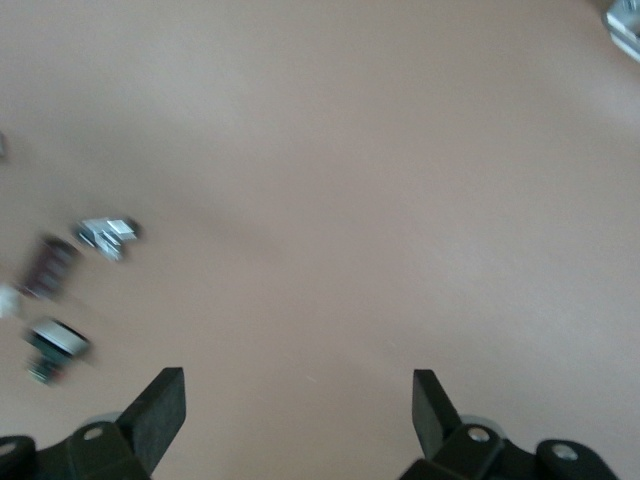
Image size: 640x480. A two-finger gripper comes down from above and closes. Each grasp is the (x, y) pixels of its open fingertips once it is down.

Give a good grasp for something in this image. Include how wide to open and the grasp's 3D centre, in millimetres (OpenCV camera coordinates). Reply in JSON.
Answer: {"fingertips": [[98, 258], [125, 210]], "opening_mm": 61, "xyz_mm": [-227, -10, 414]}

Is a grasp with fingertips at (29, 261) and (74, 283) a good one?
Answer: Yes

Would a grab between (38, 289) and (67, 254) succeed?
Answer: No

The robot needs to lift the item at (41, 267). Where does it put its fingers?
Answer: [[31, 264], [72, 281]]

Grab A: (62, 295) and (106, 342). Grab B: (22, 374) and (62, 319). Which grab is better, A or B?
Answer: B

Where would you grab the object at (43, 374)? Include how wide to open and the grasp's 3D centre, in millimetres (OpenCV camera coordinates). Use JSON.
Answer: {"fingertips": [[31, 326], [90, 360]], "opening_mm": 74, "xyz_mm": [-288, 109, 422]}

